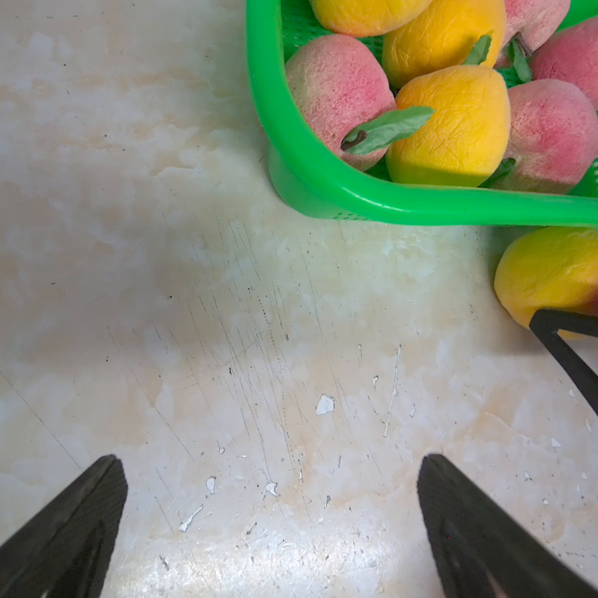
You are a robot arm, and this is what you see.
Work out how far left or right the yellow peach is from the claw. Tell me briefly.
19.3 cm right.

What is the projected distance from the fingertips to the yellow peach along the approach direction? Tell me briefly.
14.2 cm from the fingertips.

